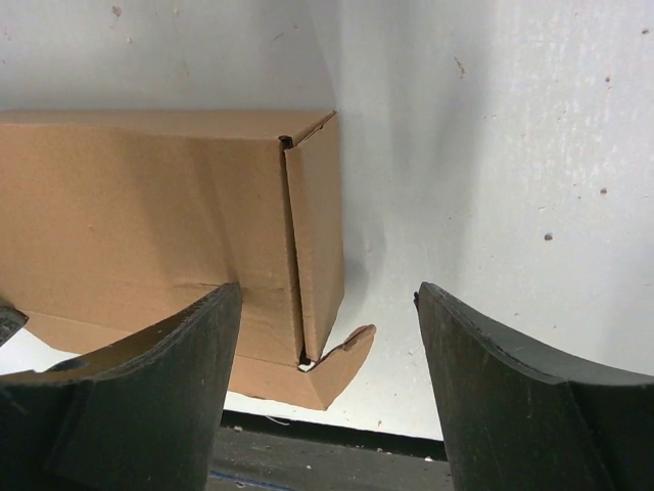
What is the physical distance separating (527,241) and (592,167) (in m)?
0.038

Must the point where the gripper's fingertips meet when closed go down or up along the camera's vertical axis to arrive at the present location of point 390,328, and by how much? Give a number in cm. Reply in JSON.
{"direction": "down", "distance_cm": 3.0}

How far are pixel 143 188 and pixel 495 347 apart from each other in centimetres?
12.9

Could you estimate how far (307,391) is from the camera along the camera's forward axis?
17.5cm

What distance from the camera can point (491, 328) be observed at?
99 millimetres

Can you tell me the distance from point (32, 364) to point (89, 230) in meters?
0.251

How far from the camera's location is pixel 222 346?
5.03 inches

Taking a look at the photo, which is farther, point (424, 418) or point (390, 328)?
point (424, 418)

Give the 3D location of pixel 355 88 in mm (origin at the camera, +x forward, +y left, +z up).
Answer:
(165, -11, 62)

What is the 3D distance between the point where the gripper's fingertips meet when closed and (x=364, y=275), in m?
0.057

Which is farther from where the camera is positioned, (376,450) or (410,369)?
(376,450)

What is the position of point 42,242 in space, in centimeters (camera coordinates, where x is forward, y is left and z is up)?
(18.0, 12.8, -0.1)

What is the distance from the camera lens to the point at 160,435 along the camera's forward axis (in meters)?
0.083

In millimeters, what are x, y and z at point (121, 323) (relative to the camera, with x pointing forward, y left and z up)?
(194, 100, -40)

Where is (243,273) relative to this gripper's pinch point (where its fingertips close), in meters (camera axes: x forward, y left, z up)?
(0.004, 0.031, 0.004)

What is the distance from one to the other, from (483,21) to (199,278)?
143 mm

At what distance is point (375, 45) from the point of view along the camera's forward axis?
6.14 inches

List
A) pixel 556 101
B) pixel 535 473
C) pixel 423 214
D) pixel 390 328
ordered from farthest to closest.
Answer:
pixel 390 328
pixel 423 214
pixel 556 101
pixel 535 473

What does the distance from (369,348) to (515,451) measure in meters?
0.135

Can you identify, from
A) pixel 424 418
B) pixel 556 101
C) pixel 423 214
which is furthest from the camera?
pixel 424 418

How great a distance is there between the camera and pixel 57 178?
161 millimetres

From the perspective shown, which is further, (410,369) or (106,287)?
(410,369)

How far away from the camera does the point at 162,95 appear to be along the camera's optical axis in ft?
0.625

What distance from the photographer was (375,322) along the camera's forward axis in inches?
8.48

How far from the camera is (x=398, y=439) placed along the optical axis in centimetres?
26.0

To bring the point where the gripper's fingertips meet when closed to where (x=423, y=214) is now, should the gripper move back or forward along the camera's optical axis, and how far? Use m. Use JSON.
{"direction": "forward", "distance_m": 0.031}
